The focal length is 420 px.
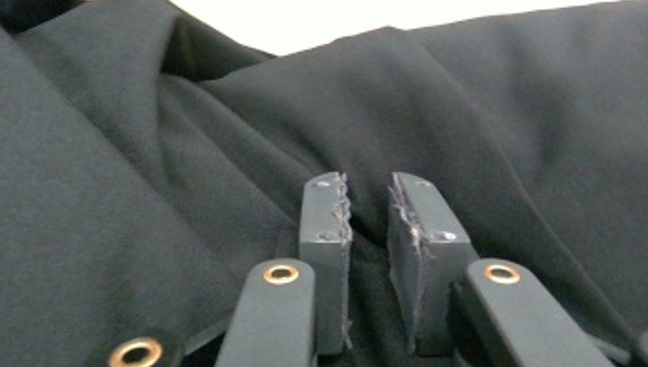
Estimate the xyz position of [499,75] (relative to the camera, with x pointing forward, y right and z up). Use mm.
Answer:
(169, 72, 44)

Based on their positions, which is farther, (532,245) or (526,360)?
(532,245)

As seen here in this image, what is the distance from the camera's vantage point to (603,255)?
12.5 centimetres

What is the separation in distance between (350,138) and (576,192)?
0.264 ft

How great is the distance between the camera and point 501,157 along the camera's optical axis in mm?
137

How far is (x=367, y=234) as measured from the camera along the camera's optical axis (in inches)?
5.54

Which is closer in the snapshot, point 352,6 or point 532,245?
point 532,245

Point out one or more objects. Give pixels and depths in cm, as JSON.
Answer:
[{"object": "cloth", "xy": [549, 119], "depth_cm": 15.9}]

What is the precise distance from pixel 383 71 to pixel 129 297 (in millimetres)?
118

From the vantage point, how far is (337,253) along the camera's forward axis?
0.084 m

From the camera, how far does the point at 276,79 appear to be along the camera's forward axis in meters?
0.169

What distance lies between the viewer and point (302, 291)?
0.235 ft

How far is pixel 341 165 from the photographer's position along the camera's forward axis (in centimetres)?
15.6

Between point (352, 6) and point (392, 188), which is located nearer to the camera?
point (392, 188)

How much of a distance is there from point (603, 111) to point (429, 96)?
65 millimetres

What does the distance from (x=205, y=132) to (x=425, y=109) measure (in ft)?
0.283

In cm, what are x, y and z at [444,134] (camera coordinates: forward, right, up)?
(15.0, 4.4, 1.8)

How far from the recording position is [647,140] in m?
0.141
